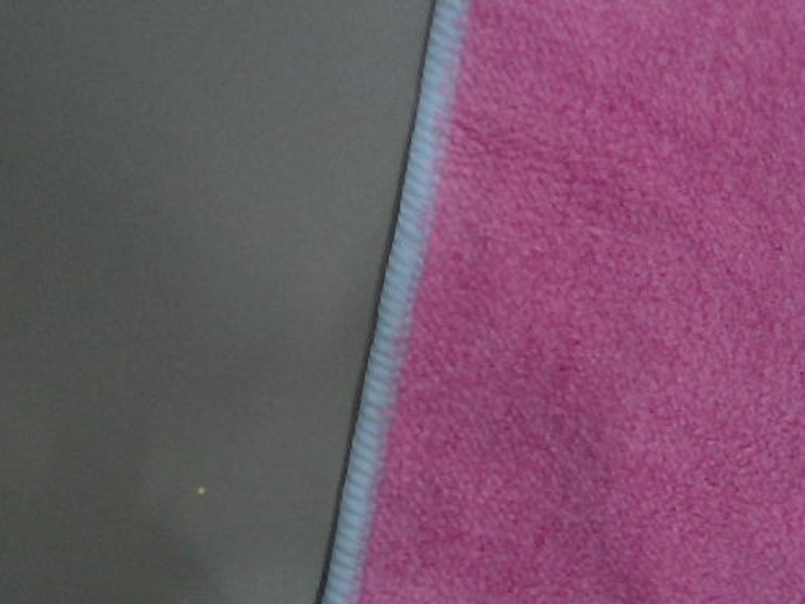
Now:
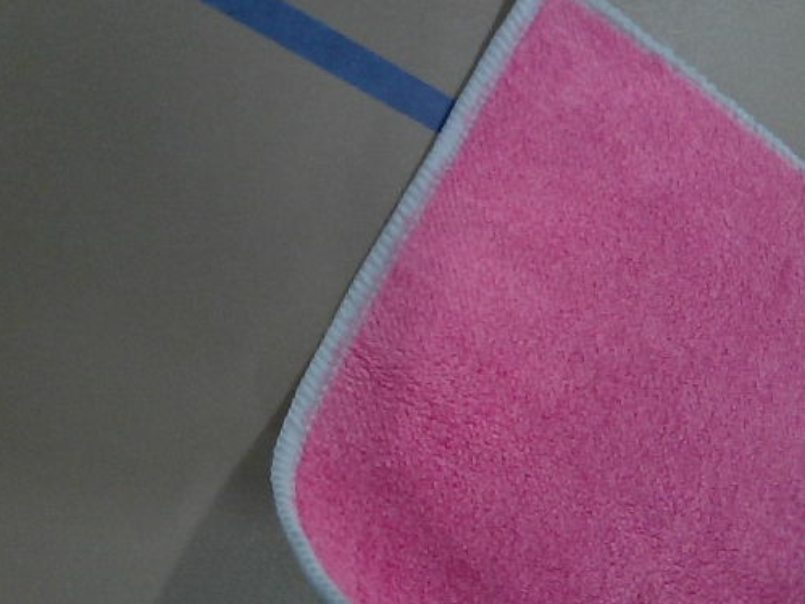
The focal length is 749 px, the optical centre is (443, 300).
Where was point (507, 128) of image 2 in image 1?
out of view
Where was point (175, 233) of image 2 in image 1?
out of view
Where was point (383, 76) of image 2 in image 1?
out of view
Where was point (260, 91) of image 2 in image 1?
out of view
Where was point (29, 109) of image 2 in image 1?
out of view
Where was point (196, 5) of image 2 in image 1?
out of view
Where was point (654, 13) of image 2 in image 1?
out of view
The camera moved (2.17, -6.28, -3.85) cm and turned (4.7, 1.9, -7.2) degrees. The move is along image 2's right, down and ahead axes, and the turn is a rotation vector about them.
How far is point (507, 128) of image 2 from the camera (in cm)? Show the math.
Match in image 1: out of view, so can't triangulate
Depth by eye ≈ 20.6 cm
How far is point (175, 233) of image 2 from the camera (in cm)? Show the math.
Match in image 1: out of view, so can't triangulate
Depth by eye ≈ 17.9 cm
